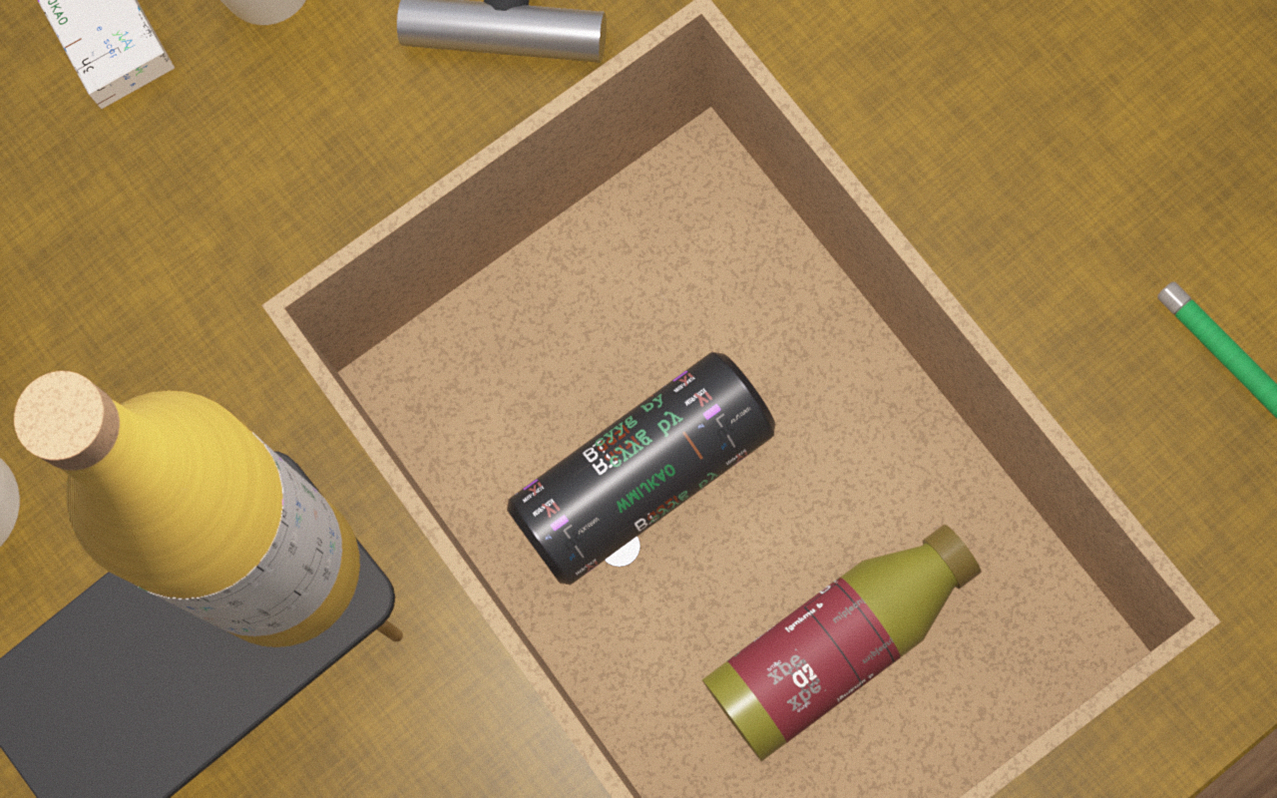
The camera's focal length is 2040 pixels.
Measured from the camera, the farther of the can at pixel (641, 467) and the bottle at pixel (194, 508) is the can.
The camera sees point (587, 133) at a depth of 1.018 meters.
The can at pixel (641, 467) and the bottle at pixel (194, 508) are 0.296 meters apart.
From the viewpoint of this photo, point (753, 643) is 0.990 meters away.
